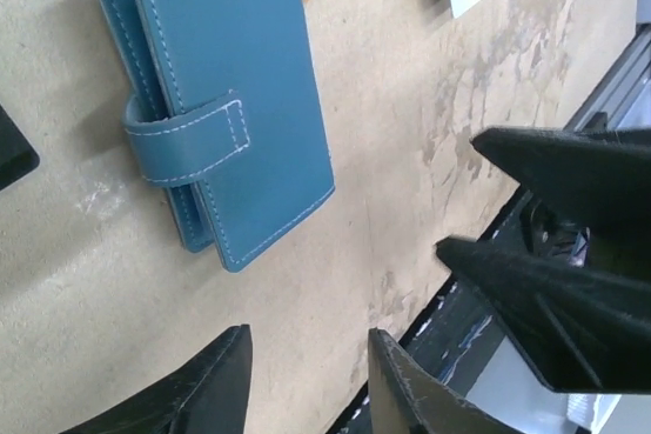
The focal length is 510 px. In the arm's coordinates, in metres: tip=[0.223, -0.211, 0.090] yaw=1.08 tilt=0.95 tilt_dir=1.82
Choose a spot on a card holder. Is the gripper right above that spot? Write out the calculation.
Card holder: at (207, 22)
Spot straight below the gripper: (165, 275)
Offset right in the picture: about 0.002 m
Offset up in the picture: about 0.090 m
Picture right, in the arm's axes = (cos(yaw), sin(yaw)) = (cos(1.08), sin(1.08)) = (0.471, 0.882)
Picture up, in the arm's axes = (-sin(yaw), cos(yaw)) = (-0.882, 0.471)
Move = offset right * picture right + offset up * picture up = 0.002 * (0.471, 0.882) + 0.090 * (-0.882, 0.471) = (-0.078, 0.044) m
Goal = tip + move = (0.223, -0.211) + (-0.078, 0.044) = (0.145, -0.167) m
Length of the move = sqrt((-0.078)^2 + 0.044^2) = 0.090 m
Lined up (within 0.02 m)? 0.090 >= 0.02, so no
